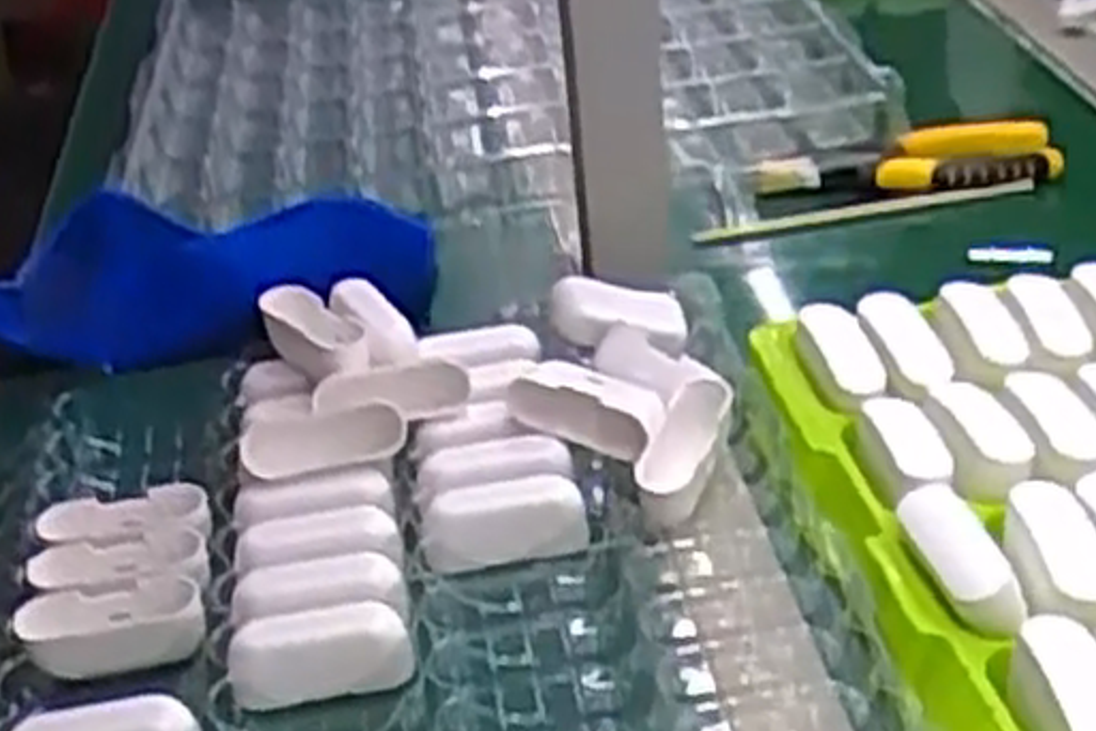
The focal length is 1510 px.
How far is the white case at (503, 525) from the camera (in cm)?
60.5
